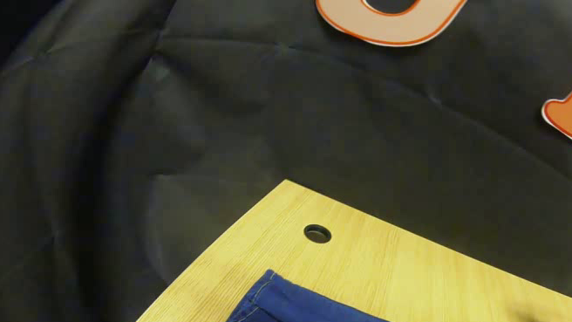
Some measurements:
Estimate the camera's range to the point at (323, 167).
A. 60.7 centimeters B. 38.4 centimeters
A.
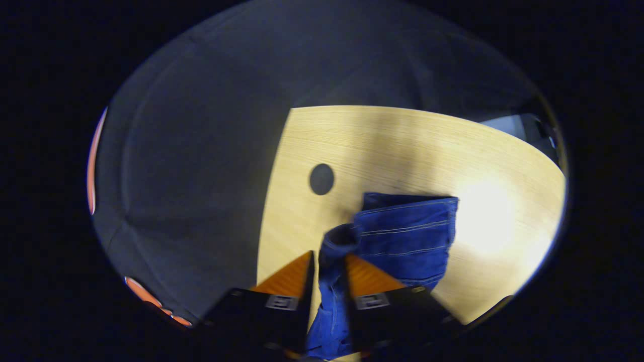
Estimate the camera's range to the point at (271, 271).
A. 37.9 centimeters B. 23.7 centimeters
A.
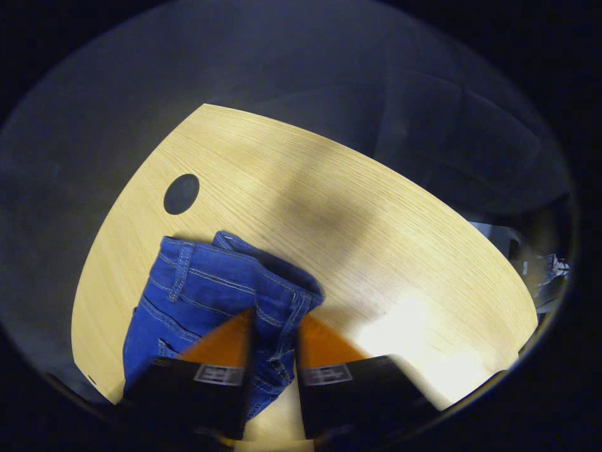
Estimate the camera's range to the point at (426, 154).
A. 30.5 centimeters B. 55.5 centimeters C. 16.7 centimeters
B.
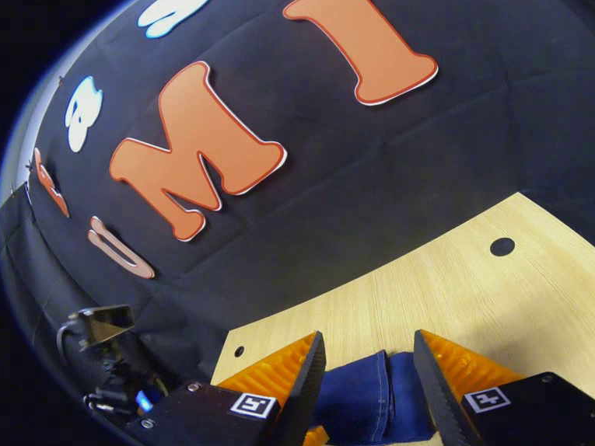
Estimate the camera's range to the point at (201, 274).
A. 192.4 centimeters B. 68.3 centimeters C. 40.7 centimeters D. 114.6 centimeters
B.
